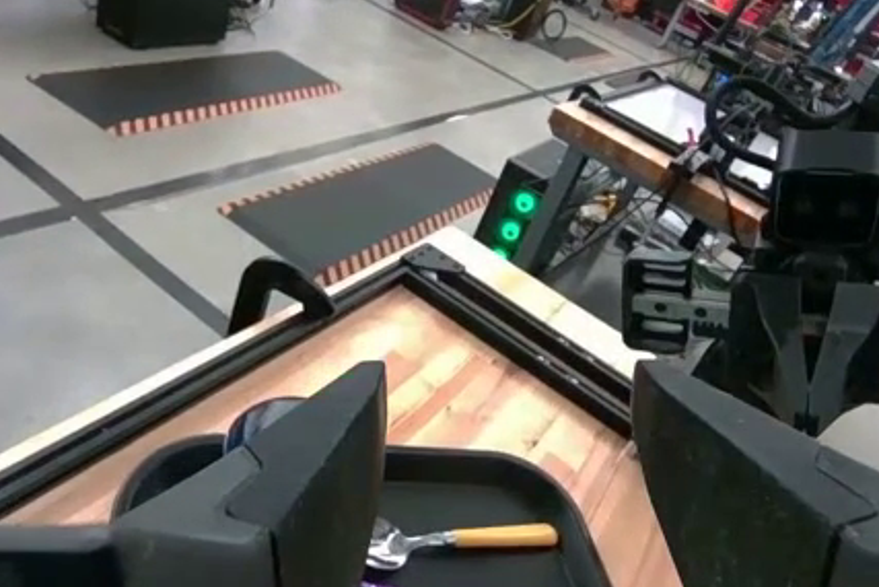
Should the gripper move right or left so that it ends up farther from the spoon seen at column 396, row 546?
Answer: right
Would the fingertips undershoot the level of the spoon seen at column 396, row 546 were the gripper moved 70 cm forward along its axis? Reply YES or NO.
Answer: NO.
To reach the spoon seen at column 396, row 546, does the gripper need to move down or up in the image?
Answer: down
